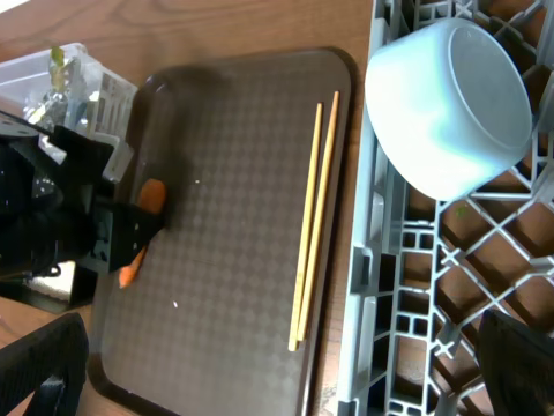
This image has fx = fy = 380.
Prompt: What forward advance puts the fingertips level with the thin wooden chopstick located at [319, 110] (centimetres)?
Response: 31.0 cm ahead.

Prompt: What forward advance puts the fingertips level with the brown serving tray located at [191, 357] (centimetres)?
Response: 22.5 cm ahead.

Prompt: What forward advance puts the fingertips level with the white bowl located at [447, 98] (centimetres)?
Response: 13.6 cm ahead.

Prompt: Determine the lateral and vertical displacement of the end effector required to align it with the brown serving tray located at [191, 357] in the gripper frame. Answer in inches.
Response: The gripper should go 4.1 in to the left and 9.6 in down.

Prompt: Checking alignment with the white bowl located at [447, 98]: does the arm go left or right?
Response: From what I can see, right.

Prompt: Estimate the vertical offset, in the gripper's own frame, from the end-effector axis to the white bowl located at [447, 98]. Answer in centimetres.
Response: For the arm to point straight at the white bowl located at [447, 98], its up/down shift in the gripper's frame is 4.0 cm up.

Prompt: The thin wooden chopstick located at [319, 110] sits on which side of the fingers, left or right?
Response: Right, that's it.

